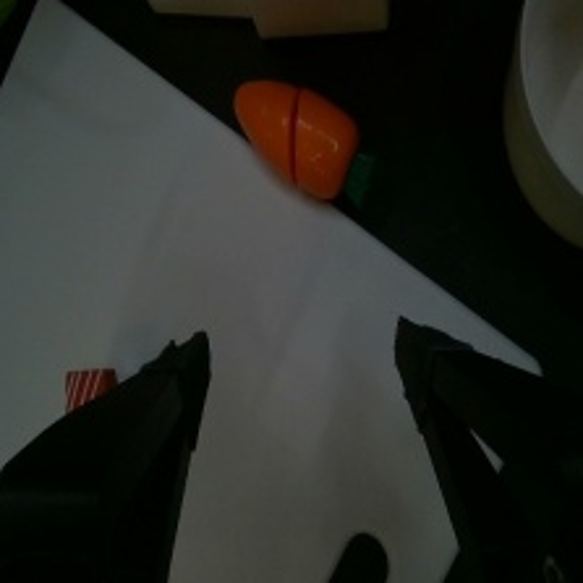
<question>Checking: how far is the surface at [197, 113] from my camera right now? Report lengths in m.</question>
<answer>0.270m</answer>
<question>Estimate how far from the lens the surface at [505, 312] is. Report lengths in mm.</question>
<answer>208mm</answer>
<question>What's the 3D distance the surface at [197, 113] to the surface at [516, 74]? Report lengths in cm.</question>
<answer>18.5cm</answer>
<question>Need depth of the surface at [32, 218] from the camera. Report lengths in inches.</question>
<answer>11.8in</answer>
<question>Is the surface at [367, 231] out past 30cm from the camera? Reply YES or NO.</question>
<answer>NO</answer>
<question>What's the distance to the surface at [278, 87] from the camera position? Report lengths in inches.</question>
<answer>8.9in</answer>
